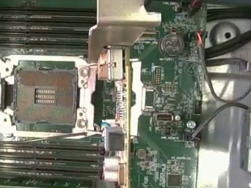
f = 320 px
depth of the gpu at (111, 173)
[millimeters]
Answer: 155 millimeters
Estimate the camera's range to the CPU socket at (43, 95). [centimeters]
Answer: 29.5 centimeters
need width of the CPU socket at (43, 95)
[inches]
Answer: 3.3 inches
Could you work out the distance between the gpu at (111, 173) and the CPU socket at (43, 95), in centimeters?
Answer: 15.8 centimeters
